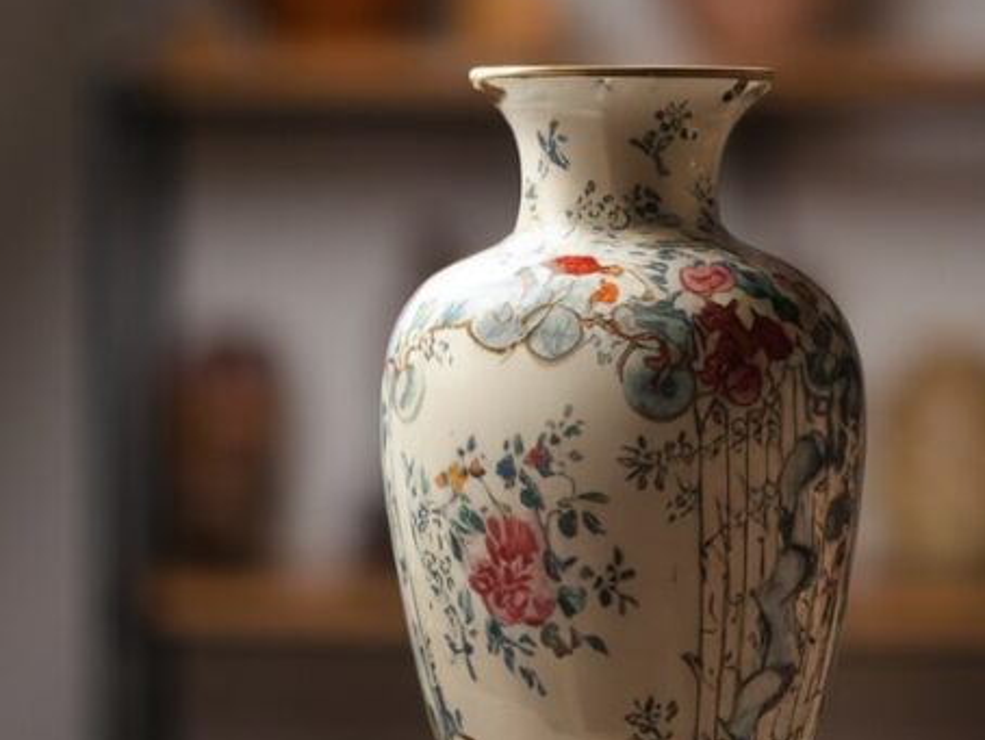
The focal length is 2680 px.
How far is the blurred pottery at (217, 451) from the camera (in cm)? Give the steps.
Endpoints: (224, 334), (224, 566)
True size ≈ 25.9 cm
Apparent size = 566 − 334 = 232 px
Distance from the camera = focal length × true size / apparent size = 2680 × 25.9 / 232 = 299.2 cm
